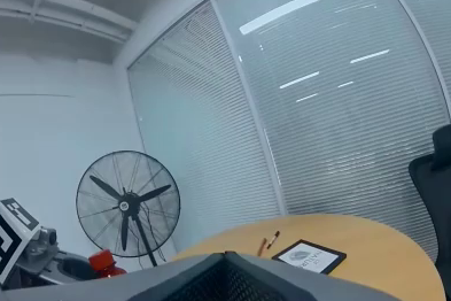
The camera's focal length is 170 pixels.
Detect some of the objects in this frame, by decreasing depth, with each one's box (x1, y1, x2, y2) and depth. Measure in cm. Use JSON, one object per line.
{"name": "black fan", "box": [76, 150, 180, 267], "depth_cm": 107.6}
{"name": "black framed picture", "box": [272, 240, 347, 275], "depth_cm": 51.2}

